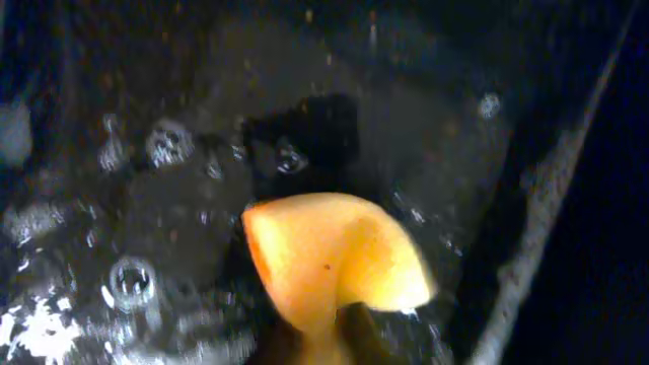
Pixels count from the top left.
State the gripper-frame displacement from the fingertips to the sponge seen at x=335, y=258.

Right: 0.3 centimeters, then up: 1.8 centimeters, then back: 0.3 centimeters.

